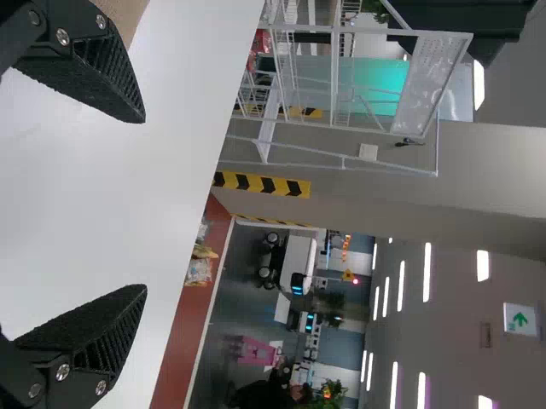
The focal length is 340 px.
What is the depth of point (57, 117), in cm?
29.8
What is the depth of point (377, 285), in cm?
947.6
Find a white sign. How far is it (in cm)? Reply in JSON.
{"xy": [520, 317], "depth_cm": 266.6}
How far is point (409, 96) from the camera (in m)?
1.648
